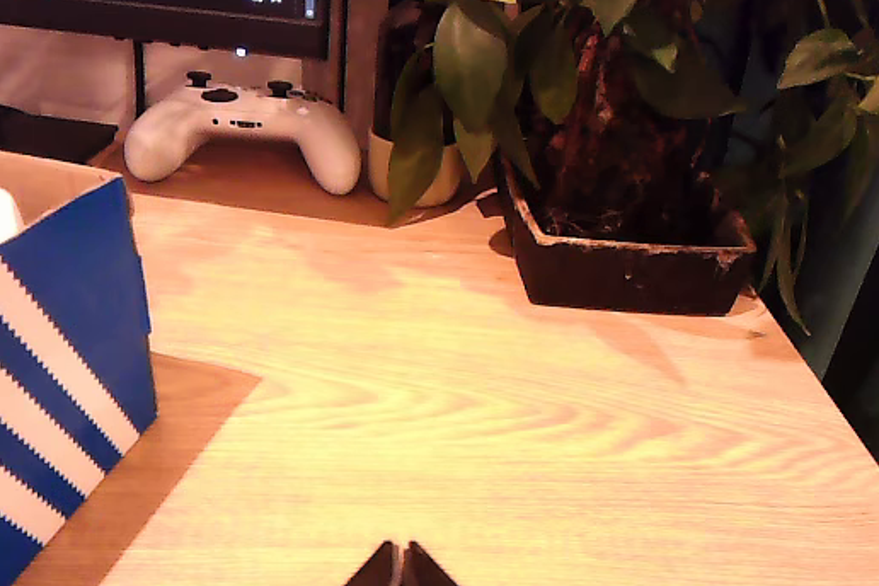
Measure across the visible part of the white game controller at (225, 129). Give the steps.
Physical size ≈ 14.9 cm
Edges: (134, 124), (355, 138)
Size in pixels = √((355 - 134)² + (138 - 124)²) = 221 px
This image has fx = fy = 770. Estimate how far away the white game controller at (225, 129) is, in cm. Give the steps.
Depth = focal length × physical size / size in pixels = 770 × 14.9 / 221 = 51.9 cm
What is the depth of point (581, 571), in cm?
28.9
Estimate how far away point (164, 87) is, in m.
0.572
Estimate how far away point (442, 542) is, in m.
0.294
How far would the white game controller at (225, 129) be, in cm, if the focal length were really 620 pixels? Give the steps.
Depth = focal length × physical size / size in pixels = 620 × 14.9 / 221 = 41.8 cm
